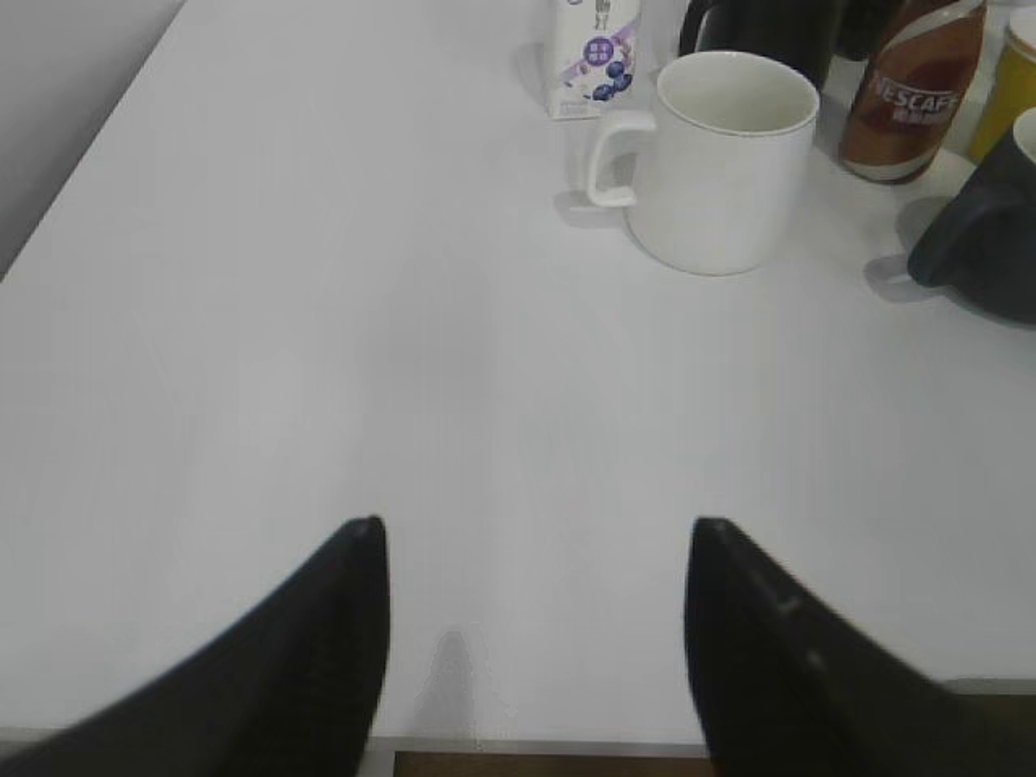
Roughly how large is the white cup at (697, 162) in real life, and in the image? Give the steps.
Physical size ~ 11.6 cm
Edges: (665, 260), (734, 52)
Apparent size = sqrt((734 - 665)**2 + (260 - 52)**2) = 219 px
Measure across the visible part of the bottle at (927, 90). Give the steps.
Physical size ~ 5.4 cm
Edges: (870, 65), (959, 104)
Apparent size = sqrt((959 - 870)**2 + (104 - 65)**2) = 97 px
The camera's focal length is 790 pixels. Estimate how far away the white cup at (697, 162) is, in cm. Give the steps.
Distance = focal length * physical size / apparent size = 790 * 11.6 / 219 = 41.8 cm
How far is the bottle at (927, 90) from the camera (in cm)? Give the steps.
Distance = focal length * physical size / apparent size = 790 * 5.4 / 97 = 44.0 cm
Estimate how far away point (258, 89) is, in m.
0.552
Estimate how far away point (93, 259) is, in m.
0.432
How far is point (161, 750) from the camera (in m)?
0.064
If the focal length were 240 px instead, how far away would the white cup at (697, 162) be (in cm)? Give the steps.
Distance = focal length * physical size / apparent size = 240 * 11.6 / 219 = 12.7 cm
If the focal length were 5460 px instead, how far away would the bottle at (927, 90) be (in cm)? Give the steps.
Distance = focal length * physical size / apparent size = 5460 * 5.4 / 97 = 304.0 cm
